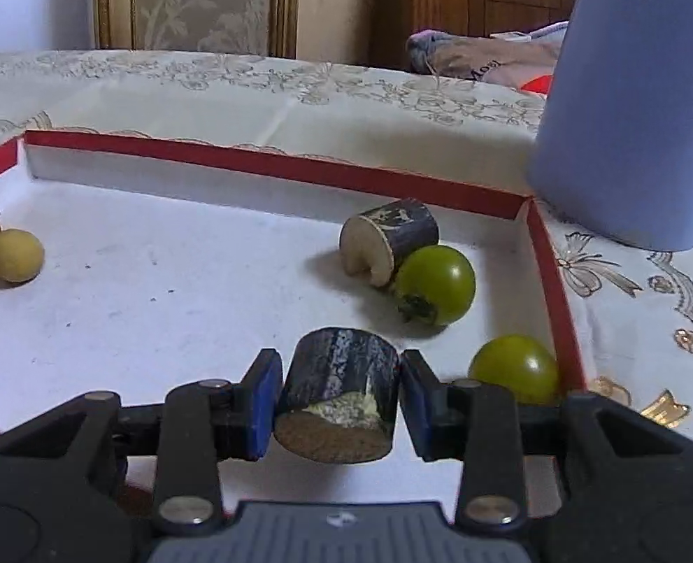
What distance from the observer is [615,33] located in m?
0.260

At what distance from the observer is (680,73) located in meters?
0.244

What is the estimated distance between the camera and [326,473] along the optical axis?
0.166 m

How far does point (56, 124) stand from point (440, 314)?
1.151 ft

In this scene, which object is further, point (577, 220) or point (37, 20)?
point (37, 20)

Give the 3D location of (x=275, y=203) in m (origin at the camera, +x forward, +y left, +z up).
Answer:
(0.280, 0.038, 0.042)

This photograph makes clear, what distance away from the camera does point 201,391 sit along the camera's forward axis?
0.316 ft

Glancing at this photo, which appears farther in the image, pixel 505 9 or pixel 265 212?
pixel 505 9

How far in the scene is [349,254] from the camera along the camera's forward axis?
0.791 feet

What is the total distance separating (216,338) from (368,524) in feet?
0.527

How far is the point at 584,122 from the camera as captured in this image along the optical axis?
29.6 cm

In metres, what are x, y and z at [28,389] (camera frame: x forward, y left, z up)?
(0.176, 0.125, -0.045)

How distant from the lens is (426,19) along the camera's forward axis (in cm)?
104.2

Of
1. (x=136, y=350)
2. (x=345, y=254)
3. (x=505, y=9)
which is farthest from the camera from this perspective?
(x=505, y=9)

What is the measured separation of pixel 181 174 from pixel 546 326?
0.208 meters

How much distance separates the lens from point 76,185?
0.960 feet

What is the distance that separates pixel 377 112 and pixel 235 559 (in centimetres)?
42.2

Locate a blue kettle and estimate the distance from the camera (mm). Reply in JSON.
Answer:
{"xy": [662, 70], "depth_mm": 248}
